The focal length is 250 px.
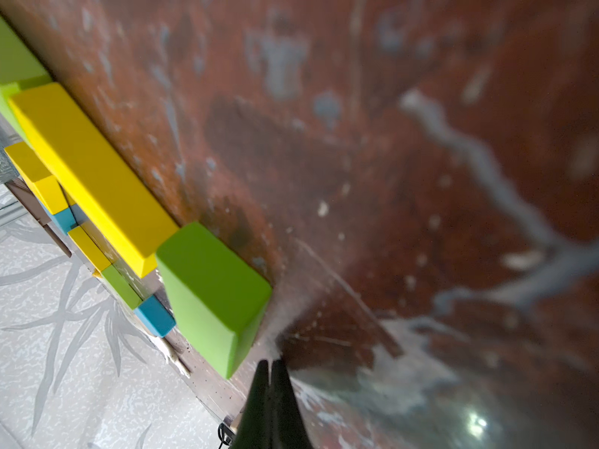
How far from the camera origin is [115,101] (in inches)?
2.34

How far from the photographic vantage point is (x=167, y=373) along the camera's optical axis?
72.7 centimetres

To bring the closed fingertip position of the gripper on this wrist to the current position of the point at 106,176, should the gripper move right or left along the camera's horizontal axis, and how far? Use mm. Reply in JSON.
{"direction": "left", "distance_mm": 47}

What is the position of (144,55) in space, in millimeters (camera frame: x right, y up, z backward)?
(-30, 30, -45)

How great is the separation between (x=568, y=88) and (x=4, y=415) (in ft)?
3.192

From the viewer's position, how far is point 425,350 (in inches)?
1.82

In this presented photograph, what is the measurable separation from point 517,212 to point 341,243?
0.022m

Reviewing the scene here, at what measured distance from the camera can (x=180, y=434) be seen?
71.0 cm

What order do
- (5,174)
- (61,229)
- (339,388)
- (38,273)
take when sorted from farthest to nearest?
(38,273) > (5,174) > (61,229) > (339,388)

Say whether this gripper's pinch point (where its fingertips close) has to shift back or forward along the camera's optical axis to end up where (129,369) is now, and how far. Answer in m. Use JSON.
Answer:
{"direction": "forward", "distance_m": 0.581}

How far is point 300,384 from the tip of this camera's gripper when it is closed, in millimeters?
12

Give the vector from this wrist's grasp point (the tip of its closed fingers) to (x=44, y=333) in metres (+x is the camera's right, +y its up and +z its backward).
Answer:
(-0.664, -0.219, -0.493)

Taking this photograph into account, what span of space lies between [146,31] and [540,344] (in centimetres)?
7.1

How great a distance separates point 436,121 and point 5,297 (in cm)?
95.7

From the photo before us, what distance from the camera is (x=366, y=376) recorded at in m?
0.063

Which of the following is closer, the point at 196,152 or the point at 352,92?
the point at 352,92

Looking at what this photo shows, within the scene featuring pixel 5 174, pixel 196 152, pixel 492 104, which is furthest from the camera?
pixel 5 174

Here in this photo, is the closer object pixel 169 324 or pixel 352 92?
pixel 352 92

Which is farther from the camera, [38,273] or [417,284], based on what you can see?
[38,273]

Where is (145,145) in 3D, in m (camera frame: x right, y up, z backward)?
(-0.041, 0.020, -0.063)

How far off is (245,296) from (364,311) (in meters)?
0.028

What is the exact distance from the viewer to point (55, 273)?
629mm

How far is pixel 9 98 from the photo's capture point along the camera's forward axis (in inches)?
2.47

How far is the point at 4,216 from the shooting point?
581mm

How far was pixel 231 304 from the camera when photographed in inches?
2.34

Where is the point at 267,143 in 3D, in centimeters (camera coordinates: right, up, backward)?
(-0.5, 1.2, -4.0)

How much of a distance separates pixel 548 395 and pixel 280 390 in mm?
60
